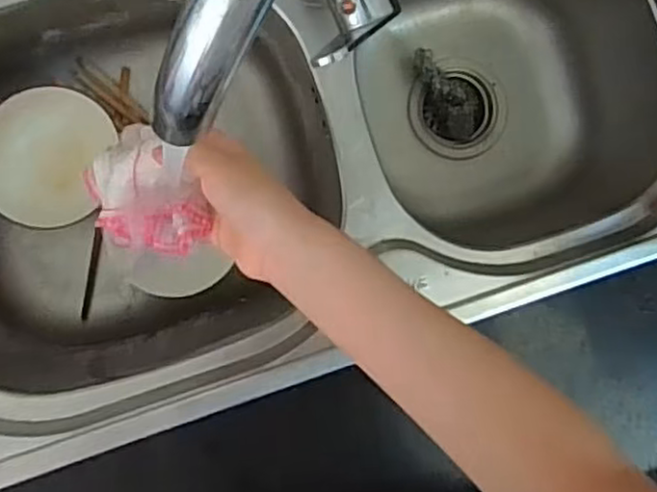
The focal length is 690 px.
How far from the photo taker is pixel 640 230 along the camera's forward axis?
0.58m

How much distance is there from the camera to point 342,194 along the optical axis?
557 mm

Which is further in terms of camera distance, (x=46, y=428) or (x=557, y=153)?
(x=557, y=153)

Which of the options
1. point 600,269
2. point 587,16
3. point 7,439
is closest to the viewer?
point 7,439

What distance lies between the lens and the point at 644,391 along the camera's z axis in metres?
0.59

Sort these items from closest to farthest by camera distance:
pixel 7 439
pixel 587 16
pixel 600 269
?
1. pixel 7 439
2. pixel 600 269
3. pixel 587 16

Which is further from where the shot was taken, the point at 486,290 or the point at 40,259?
the point at 40,259

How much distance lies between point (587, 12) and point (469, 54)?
12.5 cm

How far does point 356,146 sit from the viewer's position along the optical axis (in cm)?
54.8

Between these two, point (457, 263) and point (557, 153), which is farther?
point (557, 153)

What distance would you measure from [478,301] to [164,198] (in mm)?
261

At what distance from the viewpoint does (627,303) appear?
1.922 ft

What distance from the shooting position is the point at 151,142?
434 mm

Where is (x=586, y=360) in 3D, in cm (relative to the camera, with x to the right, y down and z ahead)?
(20.7, 8.5, 58.4)

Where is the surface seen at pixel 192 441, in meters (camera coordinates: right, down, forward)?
(-0.108, 0.147, 0.587)

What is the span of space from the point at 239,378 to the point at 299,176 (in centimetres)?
22.3

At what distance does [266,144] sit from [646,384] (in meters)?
0.40

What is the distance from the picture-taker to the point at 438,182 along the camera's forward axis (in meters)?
0.74

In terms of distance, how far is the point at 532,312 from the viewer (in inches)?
22.35

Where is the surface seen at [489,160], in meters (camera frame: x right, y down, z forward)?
(0.173, -0.096, 0.738)

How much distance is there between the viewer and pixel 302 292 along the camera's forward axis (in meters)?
0.40

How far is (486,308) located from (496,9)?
33.7cm

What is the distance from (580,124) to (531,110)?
5.1 centimetres
